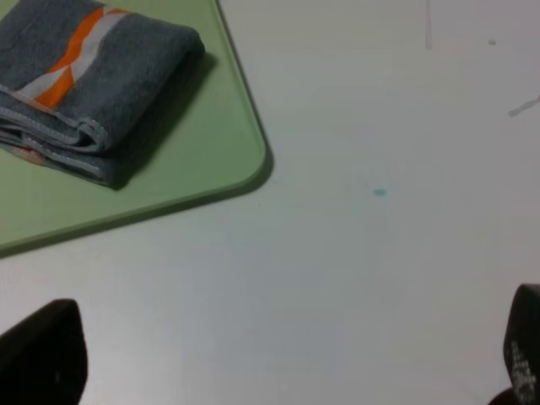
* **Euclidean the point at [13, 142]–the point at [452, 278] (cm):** 38
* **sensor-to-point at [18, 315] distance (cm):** 38
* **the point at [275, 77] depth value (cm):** 49
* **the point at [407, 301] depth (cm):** 37
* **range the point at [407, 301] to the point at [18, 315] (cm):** 28
